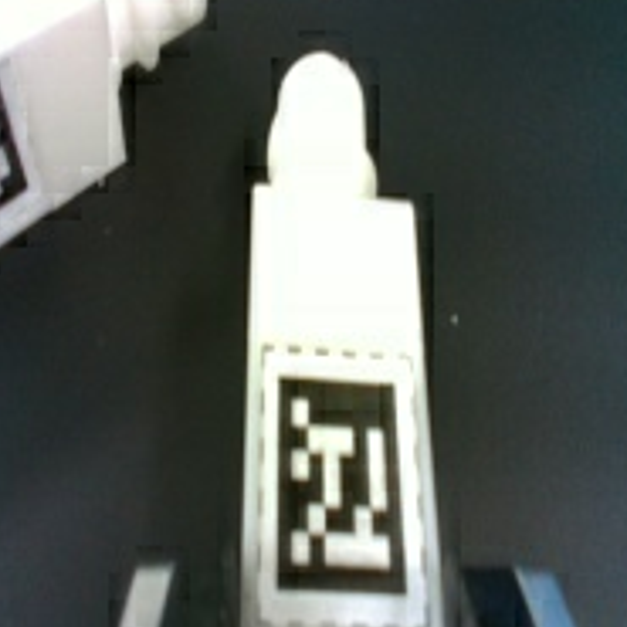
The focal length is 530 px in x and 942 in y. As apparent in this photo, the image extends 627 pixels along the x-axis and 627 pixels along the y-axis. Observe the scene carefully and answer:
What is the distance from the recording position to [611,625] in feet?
0.395

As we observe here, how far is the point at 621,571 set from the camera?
0.125 m

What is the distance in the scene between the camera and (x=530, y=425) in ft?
0.430

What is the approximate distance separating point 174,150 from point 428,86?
0.242ft

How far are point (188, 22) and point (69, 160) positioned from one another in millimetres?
33

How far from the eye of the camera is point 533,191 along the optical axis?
153mm

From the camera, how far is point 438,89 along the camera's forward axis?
0.158 metres

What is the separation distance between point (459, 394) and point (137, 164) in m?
0.085

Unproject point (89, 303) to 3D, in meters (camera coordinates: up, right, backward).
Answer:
(0.001, -0.050, -0.119)

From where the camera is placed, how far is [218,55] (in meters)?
0.147

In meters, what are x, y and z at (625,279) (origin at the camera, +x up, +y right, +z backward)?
(0.005, 0.086, -0.150)

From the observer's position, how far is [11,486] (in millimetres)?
106

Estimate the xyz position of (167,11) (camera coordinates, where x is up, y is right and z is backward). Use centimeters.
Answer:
(3.9, -3.4, -12.5)

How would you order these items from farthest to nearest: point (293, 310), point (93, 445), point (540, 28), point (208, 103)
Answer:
point (540, 28) → point (208, 103) → point (93, 445) → point (293, 310)

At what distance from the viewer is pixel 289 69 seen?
0.492 ft

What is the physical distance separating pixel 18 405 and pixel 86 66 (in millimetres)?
42

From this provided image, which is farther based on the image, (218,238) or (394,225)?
(218,238)

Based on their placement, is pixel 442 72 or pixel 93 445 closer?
pixel 93 445

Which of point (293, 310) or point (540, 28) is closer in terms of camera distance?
point (293, 310)

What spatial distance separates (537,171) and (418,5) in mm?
45

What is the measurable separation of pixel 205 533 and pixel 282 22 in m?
0.086

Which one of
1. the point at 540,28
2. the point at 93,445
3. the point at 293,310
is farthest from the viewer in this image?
the point at 540,28

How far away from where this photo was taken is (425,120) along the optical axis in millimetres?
154
